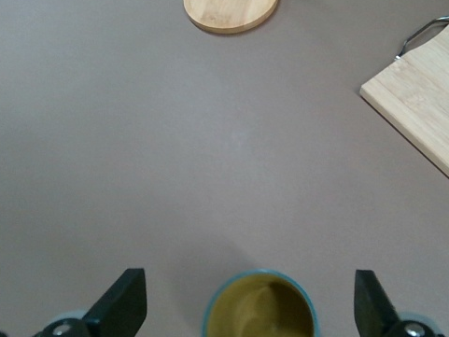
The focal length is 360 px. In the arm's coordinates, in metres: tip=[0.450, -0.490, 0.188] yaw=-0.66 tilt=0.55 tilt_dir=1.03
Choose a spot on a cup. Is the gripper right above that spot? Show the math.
Cup: at (261, 323)
Spot straight below the gripper: (279, 311)
Error right in the picture ≈ -0.016 m
Error up in the picture ≈ -0.010 m
Picture right, in the arm's axes = (cos(yaw), sin(yaw)) = (cos(-0.66), sin(-0.66)) = (0.790, -0.613)
Picture up, in the arm's axes = (-sin(yaw), cos(yaw)) = (0.613, 0.790)
Move = error right × picture right + error up × picture up = -0.016 × (0.790, -0.613) + (-0.010) × (0.613, 0.790) = (-0.019, 0.002) m
Target = tip + move = (0.450, -0.490) + (-0.019, 0.002) = (0.431, -0.488) m
Distance to move = √((-0.019)² + 0.002²) = 0.019 m
Lined up (within 0.02 m)? 0.019 < 0.02, so yes
